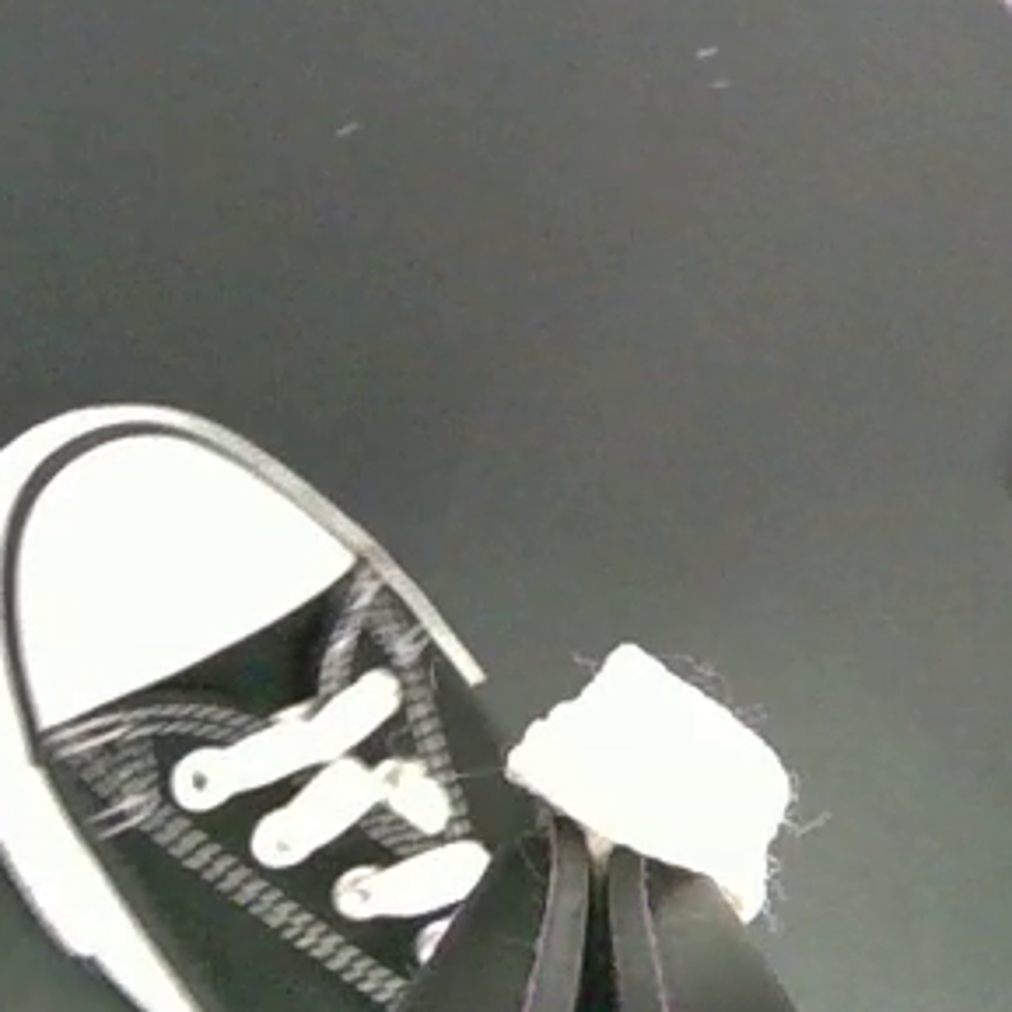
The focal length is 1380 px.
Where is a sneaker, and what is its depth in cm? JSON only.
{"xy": [236, 754], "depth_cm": 23.0}
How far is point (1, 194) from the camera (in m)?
0.31
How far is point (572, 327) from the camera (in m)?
0.38
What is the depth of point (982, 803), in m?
0.38
